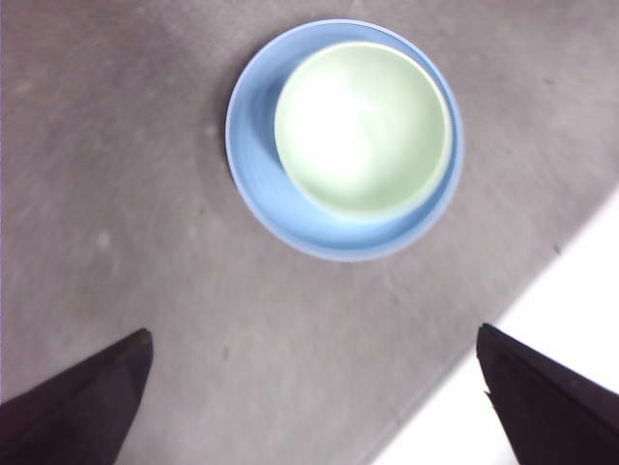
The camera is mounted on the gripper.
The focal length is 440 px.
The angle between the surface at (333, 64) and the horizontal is 75°.
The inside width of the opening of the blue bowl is 19.5 cm.
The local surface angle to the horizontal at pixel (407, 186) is 59°.
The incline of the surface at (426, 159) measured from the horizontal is 68°.
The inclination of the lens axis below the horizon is 82°.
